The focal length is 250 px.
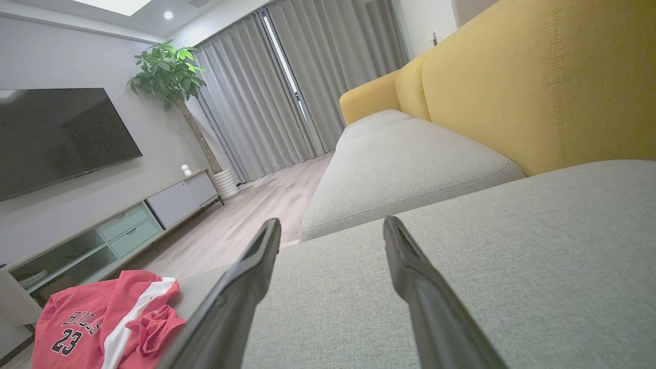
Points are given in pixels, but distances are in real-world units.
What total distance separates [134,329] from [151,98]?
11.391 ft

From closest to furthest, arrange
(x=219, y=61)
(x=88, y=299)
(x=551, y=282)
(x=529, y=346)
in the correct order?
(x=529, y=346), (x=551, y=282), (x=88, y=299), (x=219, y=61)

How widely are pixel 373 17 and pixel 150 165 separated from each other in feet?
10.096

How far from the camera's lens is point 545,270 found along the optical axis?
0.734 feet

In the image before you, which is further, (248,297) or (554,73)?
(554,73)

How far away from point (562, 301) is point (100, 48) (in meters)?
3.806

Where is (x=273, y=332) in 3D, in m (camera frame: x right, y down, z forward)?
(-0.060, 0.141, 0.279)

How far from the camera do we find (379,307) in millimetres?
256

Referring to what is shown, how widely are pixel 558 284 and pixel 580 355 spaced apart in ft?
0.214

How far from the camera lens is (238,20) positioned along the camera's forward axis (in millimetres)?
3154

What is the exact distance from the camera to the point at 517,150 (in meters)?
0.579

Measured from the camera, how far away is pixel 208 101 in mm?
3661

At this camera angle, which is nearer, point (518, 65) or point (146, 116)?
point (518, 65)

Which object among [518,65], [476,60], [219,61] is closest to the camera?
[518,65]

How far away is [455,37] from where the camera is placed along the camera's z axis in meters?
0.862

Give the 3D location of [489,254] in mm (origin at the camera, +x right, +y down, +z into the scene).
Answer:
(171, 53, 267)

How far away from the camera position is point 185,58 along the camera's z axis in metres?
2.951

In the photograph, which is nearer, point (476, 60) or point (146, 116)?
point (476, 60)

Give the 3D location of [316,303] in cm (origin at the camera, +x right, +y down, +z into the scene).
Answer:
(-1.4, 11.5, 29.6)

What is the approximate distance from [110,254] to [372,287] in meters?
2.249

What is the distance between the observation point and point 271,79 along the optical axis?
343.7cm

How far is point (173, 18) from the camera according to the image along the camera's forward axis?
3.055 m

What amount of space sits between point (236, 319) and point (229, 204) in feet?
10.402
